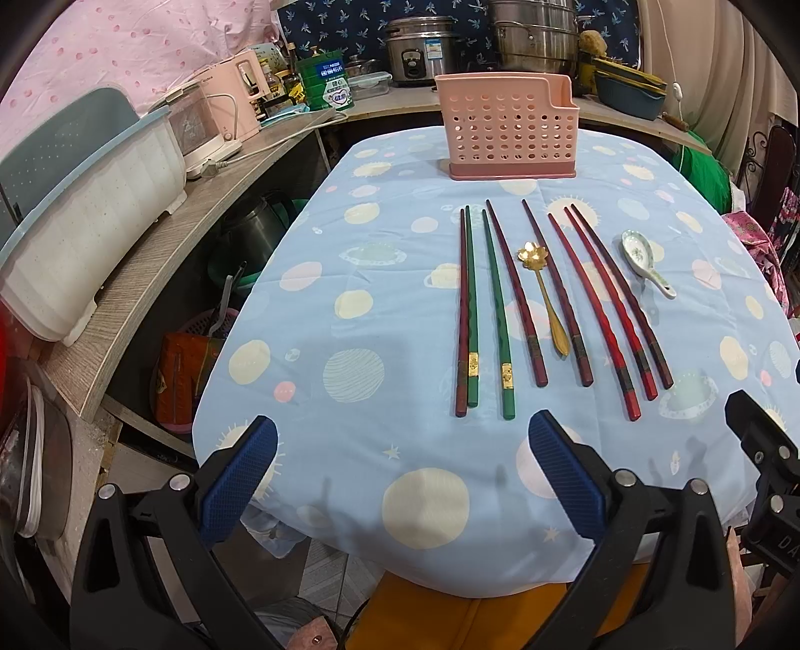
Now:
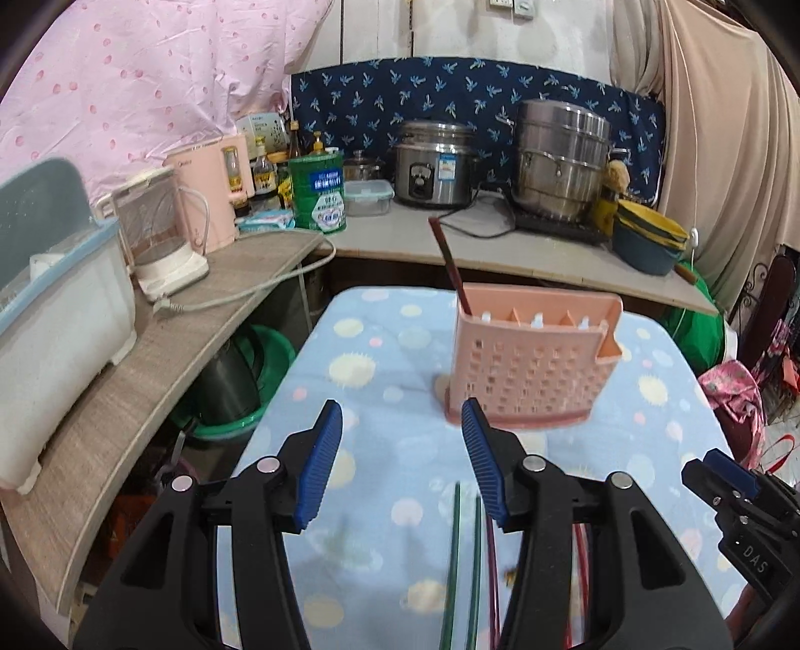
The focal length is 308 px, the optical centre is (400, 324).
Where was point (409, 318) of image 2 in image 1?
[415, 140]
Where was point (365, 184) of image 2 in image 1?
[365, 76]
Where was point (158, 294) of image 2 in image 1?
[201, 167]
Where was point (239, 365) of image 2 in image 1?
[274, 220]
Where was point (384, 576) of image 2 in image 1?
[408, 265]
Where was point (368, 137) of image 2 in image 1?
[360, 45]
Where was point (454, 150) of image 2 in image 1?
[437, 35]
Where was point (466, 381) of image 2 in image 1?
[455, 132]
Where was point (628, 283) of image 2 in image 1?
[611, 116]
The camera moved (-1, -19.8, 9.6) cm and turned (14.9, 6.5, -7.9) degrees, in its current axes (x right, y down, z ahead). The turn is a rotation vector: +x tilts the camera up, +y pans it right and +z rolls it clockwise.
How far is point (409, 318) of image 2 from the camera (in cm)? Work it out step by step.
Match in image 1: (415, 140)
Lens distortion: too large to triangulate
Depth by eye ≈ 50.0 cm
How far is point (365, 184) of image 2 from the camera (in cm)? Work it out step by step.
Match in image 1: (365, 76)
Lens distortion: too large to triangulate
Depth by eye ≈ 85.6 cm
